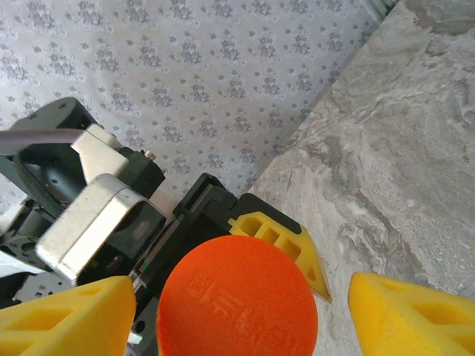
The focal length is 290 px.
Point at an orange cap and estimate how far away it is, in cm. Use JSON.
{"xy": [236, 298], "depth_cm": 9.0}
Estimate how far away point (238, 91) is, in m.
0.690
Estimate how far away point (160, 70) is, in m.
0.630
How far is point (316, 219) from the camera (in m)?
0.504
